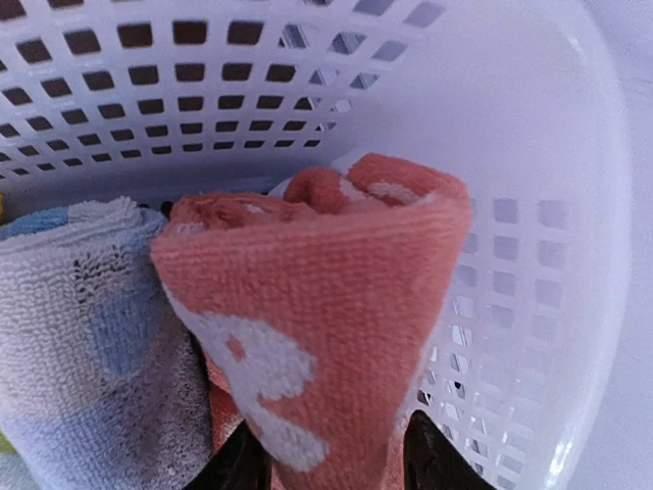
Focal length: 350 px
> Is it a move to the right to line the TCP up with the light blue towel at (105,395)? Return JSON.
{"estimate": false}
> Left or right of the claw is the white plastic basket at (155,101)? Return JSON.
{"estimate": "left"}
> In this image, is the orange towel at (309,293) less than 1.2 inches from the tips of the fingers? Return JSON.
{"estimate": false}
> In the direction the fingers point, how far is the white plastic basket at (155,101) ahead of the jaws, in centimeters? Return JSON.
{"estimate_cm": 1.4}
